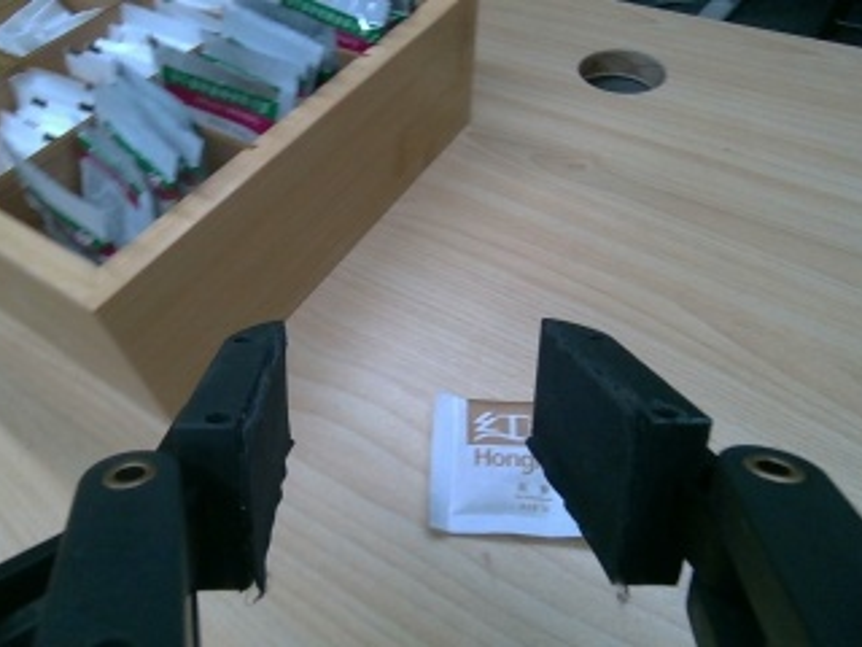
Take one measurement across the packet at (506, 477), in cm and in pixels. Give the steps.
Actual size ≈ 4.4 cm
Endpoints: (504, 531), (509, 402)
Apparent size = √((509 - 504)² + (531 - 402)²) = 129 px
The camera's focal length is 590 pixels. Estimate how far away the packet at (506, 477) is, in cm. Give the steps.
Distance = focal length · actual size / apparent size = 590 · 4.4 / 129 = 20.1 cm
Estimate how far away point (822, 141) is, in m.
0.295
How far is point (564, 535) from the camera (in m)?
0.187
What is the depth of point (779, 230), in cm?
26.0
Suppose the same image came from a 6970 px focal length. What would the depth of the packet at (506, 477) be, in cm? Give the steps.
Distance = focal length · actual size / apparent size = 6970 · 4.4 / 129 = 237.7 cm
